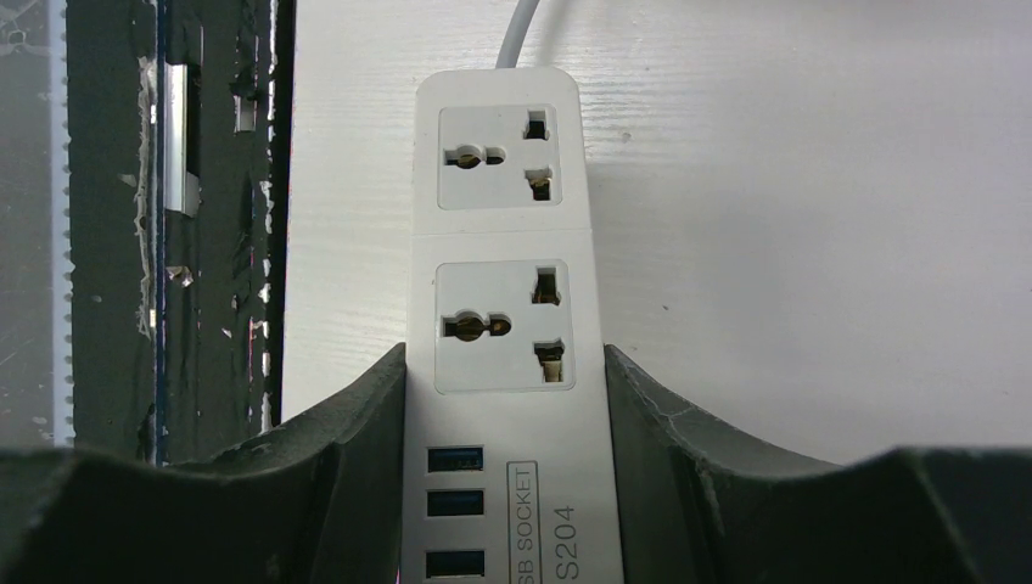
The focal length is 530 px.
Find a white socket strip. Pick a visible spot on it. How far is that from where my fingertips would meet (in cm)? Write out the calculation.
Where the fingertips would meet: at (507, 353), depth ≈ 15.0 cm
White socket strip: at (510, 517), depth ≈ 11.5 cm
Ahead = object depth - fingertip depth = 11.5 - 15.0 = -3.5 cm
Right of the fingertips ≈ 0.1 cm
Down from the fingertips ≈ 3.2 cm
Straight-line distance = √(ahead² + right² + down²) = √((-3.5)² + 0.1² + 3.2²) = 4.7 cm
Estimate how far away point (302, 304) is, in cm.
24.5
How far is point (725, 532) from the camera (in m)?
0.06
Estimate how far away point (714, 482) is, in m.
0.06
